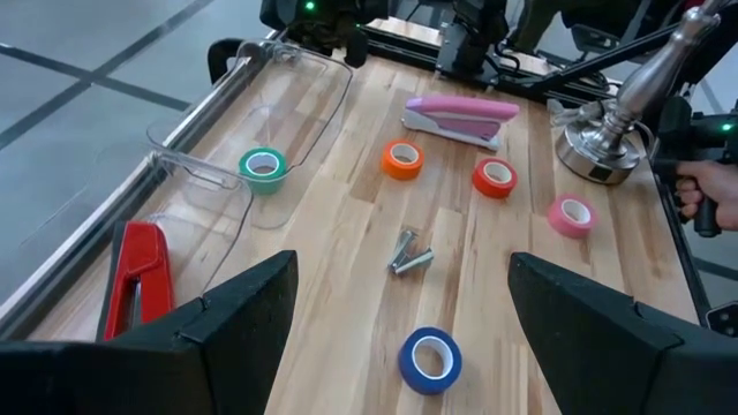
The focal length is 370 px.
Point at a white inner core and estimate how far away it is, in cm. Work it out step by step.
Location: (574, 209)
Endpoints: (563, 202), (589, 220)
Size in pixels = sqrt((589 - 563)^2 + (220 - 202)^2) = 32 px
Real size ≈ 4.4 cm
Depth = focal length * real size / size in pixels = 370 * 4.4 / 32 = 50.9 cm
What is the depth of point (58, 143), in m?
1.599
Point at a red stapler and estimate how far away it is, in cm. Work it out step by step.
Location: (140, 301)
Endpoints: (110, 280), (171, 283)
Size in pixels = sqrt((171 - 110)^2 + (283 - 280)^2) = 61 px
Real size ≈ 5.5 cm
Depth = focal length * real size / size in pixels = 370 * 5.5 / 61 = 33.4 cm
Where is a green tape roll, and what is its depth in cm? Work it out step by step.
Location: (262, 165)
Endpoints: (240, 171), (286, 171)
Size in pixels = 286 - 240 = 46 px
Real size ≈ 5.9 cm
Depth = focal length * real size / size in pixels = 370 * 5.9 / 46 = 47.5 cm
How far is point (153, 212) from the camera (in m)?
0.461
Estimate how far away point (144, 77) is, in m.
1.961
